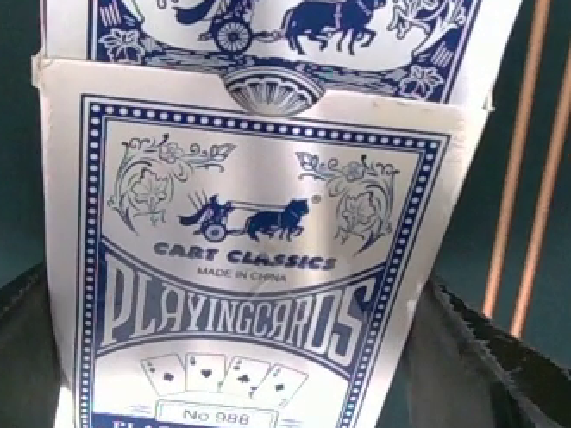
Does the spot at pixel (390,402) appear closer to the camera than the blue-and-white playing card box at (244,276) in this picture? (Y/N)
N
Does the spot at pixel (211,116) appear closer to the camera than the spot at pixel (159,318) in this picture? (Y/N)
Y
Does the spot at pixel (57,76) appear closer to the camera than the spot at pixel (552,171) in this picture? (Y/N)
Y
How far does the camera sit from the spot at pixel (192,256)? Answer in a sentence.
Along the camera's viewing axis, the spot at pixel (192,256) is 0.124 metres out.
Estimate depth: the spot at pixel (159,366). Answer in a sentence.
The z-distance from the camera to the spot at pixel (159,366) is 0.139 metres.
